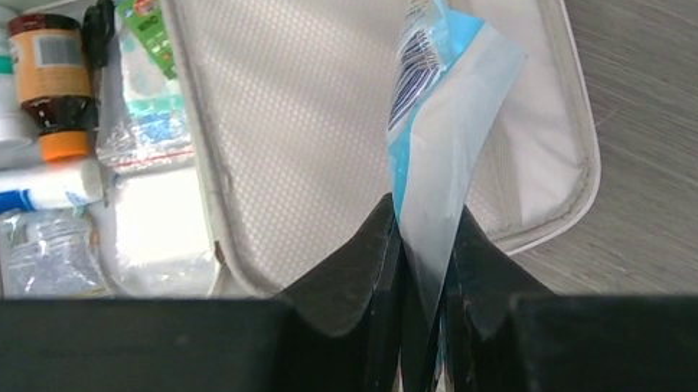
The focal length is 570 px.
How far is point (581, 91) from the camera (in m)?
0.360
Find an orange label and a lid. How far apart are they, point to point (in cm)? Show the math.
Orange label: at (49, 61), depth ≈ 38.8 cm
Lid: at (3, 131), depth ≈ 39.4 cm
Difference across the image ≈ 6.1 cm
Depth difference = 39.4 - 38.8 = 0.6 cm
Straight-line distance = √(difference across the image² + depth difference²) = √(6.1² + 0.6²) = 6.1 cm
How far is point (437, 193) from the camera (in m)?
0.115
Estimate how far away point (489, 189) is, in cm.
33.8
